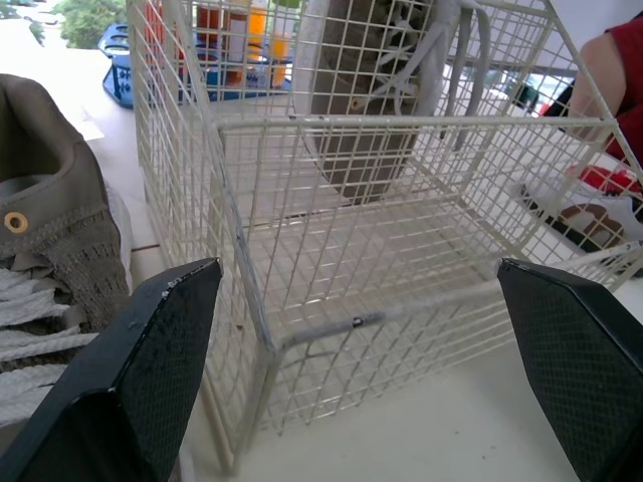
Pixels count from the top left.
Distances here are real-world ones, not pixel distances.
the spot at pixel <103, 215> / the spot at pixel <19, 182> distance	4.3cm
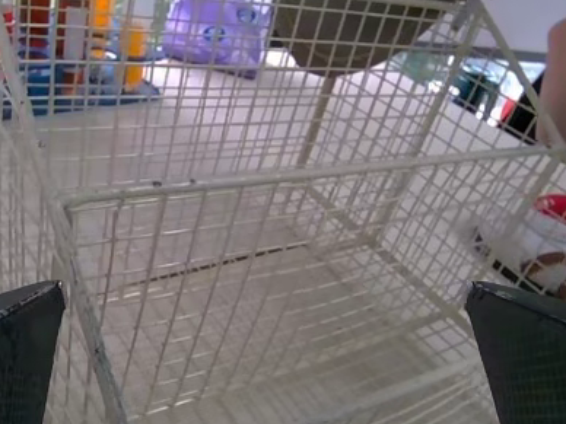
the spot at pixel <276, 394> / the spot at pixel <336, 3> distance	19.3cm
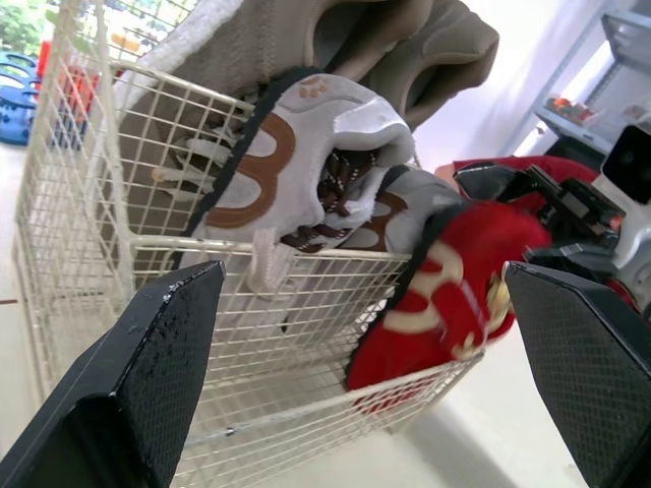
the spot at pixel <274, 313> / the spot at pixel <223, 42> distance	14.5cm
